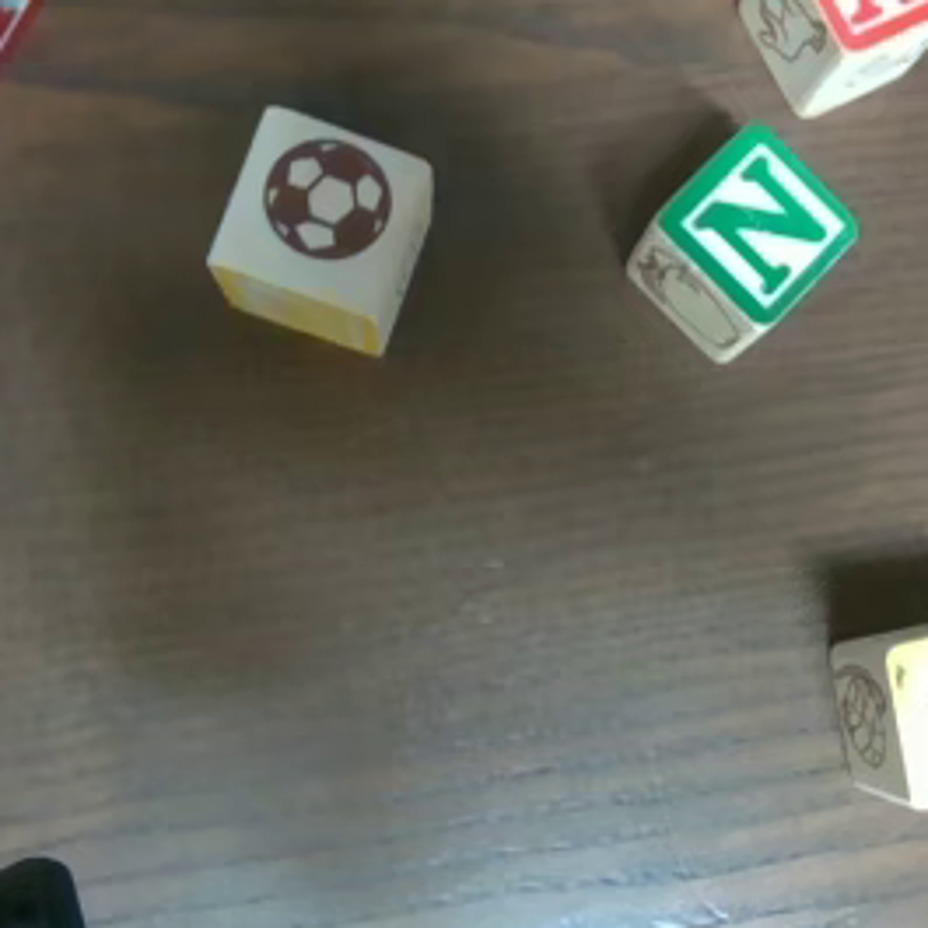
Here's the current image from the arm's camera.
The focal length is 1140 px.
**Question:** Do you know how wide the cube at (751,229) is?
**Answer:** About 4 cm

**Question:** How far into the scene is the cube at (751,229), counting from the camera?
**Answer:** About 21 cm

